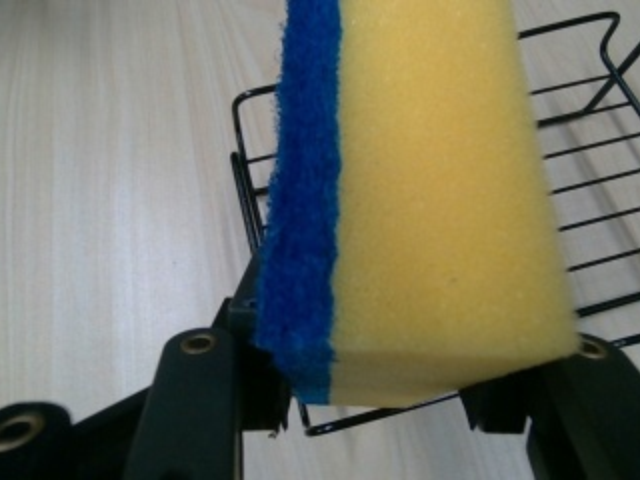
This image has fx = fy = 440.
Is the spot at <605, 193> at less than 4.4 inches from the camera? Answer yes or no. no
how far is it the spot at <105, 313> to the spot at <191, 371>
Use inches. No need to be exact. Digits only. 7
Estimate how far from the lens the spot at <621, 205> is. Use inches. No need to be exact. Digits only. 9
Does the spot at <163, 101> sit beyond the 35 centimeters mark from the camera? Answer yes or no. no
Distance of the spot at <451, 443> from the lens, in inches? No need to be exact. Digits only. 8
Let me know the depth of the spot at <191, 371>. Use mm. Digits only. 66
